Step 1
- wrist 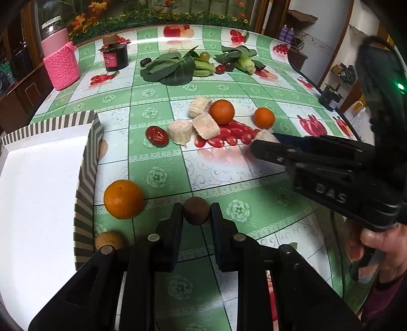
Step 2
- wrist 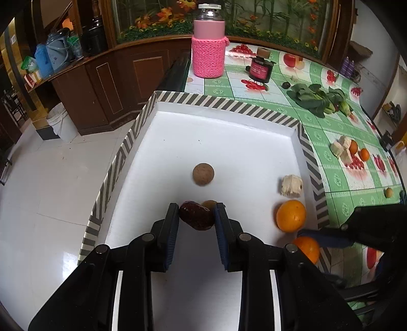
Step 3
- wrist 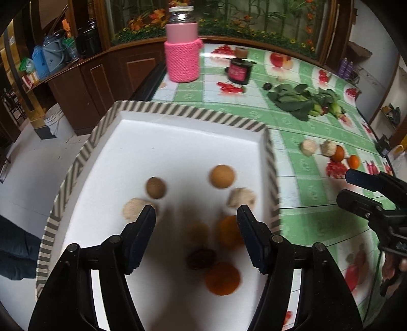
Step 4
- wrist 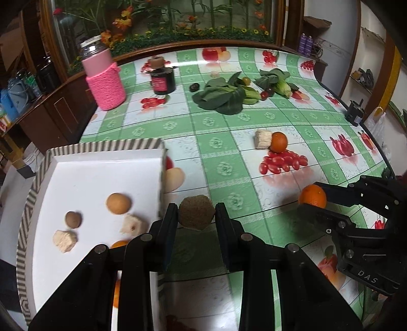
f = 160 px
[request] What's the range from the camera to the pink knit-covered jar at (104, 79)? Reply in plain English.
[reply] About 10.1 inches.
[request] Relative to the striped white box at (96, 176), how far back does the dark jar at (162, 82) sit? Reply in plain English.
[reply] 4.4 inches behind.
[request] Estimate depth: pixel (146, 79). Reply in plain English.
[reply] About 15.8 inches from the camera.
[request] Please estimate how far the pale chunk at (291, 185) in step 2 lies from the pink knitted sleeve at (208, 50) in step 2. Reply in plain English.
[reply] That's roughly 11.9 inches.
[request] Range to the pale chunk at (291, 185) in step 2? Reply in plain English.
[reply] It's roughly 5.8 inches from the lens.
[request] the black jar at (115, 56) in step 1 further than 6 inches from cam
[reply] Yep
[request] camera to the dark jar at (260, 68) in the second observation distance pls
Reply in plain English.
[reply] It's 12.0 inches away.
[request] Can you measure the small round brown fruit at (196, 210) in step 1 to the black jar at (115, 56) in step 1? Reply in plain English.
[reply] My estimate is 13.5 inches.
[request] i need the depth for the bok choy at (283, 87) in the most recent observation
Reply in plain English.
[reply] The camera is 12.2 inches from the bok choy at (283, 87) in the most recent observation.
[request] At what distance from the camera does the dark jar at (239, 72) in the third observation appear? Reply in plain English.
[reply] Depth: 12.2 inches.
